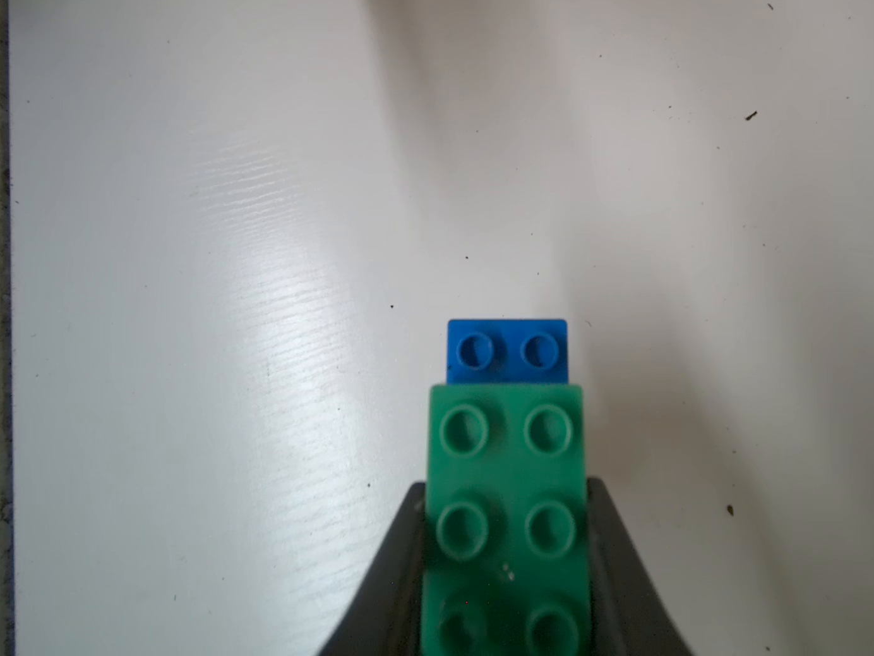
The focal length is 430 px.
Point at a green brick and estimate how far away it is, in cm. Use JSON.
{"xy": [508, 578], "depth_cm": 7.6}
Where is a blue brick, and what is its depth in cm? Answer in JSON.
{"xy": [496, 349], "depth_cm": 9.5}
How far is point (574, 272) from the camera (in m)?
0.215
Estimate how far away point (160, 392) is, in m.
0.205
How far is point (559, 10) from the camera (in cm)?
24.6
